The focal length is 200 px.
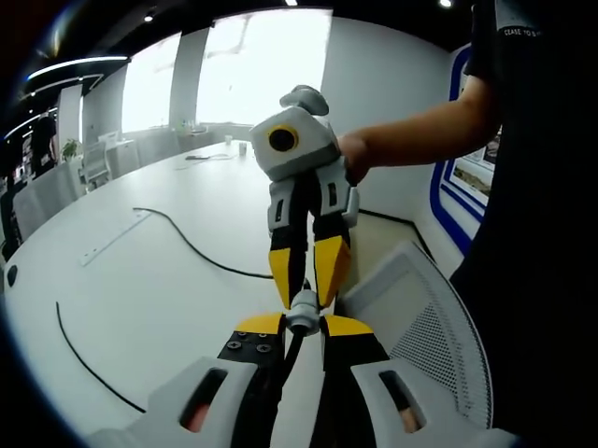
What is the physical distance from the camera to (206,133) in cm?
233.0

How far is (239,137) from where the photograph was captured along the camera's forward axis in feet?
8.134

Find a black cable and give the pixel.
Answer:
[288,359]

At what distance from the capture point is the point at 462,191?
4.454 feet

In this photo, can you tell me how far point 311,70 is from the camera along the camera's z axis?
1.932 meters

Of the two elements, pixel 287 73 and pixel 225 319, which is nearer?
pixel 225 319

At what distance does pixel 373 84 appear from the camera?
180.7 centimetres

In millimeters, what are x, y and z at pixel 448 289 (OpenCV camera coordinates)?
(173, 76, 180)

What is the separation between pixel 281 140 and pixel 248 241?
0.344 meters

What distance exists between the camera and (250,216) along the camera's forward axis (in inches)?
22.80

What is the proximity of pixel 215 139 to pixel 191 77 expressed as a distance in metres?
1.271

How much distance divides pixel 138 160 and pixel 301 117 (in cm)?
198.6

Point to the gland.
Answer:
(302,311)

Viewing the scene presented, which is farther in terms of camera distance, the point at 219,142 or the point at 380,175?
the point at 219,142

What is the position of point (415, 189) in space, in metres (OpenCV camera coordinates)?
(1.463, -0.482, 2.242)

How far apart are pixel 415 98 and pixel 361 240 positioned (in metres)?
1.871

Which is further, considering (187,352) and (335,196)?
(187,352)

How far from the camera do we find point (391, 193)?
2.360m

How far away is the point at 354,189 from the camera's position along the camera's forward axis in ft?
0.535
